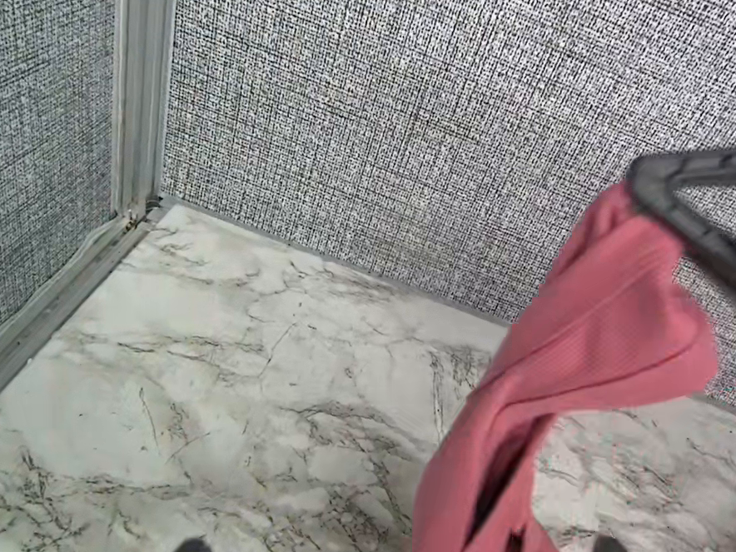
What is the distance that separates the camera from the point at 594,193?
0.608 m

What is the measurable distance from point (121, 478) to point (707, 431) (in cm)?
61.1

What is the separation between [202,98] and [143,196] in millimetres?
133

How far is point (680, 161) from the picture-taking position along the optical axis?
18.8 centimetres

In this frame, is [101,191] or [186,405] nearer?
[186,405]

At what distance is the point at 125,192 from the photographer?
0.675 m

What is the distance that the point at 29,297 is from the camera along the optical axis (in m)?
0.569

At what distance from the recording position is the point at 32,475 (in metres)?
0.404

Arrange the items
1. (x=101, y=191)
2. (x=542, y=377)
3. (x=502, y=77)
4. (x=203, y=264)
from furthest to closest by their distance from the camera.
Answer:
(x=101, y=191) > (x=203, y=264) > (x=502, y=77) > (x=542, y=377)

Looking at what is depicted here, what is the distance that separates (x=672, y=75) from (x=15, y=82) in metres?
0.585

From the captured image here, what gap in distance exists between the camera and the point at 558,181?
609 millimetres

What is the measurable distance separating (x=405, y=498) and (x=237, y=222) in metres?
0.371

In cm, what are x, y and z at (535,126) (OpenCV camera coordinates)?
(18.1, -15.0, 58.1)

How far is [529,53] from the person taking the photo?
0.541 m

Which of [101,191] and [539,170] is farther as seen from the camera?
[101,191]

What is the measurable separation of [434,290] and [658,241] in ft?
1.697

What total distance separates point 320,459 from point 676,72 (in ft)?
1.566

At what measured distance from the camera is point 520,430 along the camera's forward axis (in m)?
0.233

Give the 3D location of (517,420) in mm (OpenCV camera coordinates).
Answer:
(62, 55, 227)

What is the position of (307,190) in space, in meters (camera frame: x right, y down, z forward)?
(-0.069, -0.096, 0.668)

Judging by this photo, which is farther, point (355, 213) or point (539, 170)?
point (355, 213)

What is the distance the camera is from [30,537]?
0.377 metres

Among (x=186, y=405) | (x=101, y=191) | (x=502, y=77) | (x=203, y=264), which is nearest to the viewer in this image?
(x=186, y=405)
